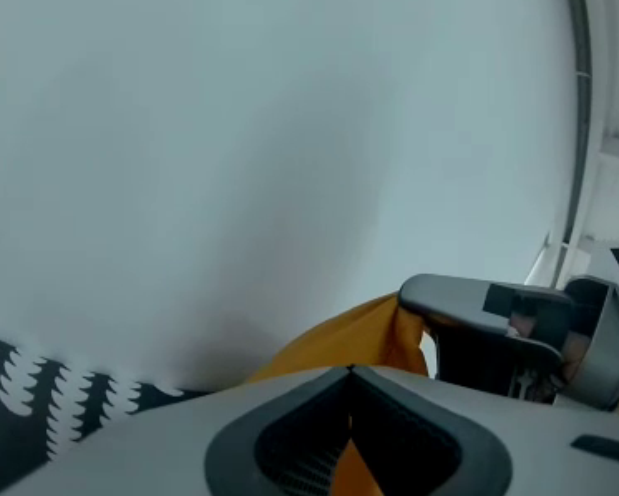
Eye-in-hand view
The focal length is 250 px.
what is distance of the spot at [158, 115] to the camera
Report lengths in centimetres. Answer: 22 cm
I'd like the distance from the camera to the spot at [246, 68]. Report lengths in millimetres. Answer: 242 mm
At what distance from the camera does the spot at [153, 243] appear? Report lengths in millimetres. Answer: 272 mm
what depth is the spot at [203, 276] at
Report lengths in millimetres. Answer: 319 mm
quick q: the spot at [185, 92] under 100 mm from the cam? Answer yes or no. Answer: no
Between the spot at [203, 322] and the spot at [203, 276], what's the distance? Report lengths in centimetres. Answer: 7 cm
